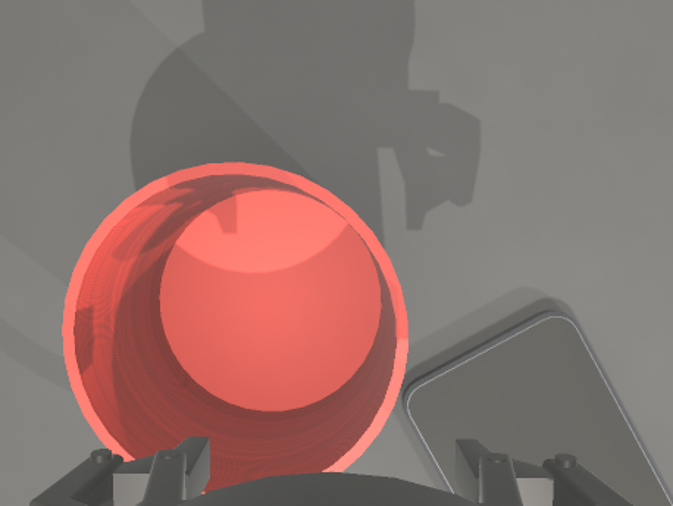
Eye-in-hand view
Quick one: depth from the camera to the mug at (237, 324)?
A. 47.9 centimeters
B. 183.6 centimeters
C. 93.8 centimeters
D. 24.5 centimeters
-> D.
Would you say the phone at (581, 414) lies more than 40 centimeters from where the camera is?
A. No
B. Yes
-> A.
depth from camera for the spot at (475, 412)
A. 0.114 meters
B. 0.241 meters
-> B.
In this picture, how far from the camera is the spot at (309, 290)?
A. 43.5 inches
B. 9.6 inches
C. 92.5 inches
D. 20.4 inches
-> B.
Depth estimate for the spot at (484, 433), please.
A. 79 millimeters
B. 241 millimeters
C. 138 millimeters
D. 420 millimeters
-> B.
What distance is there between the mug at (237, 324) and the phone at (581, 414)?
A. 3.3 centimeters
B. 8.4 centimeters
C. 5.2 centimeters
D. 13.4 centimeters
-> D.
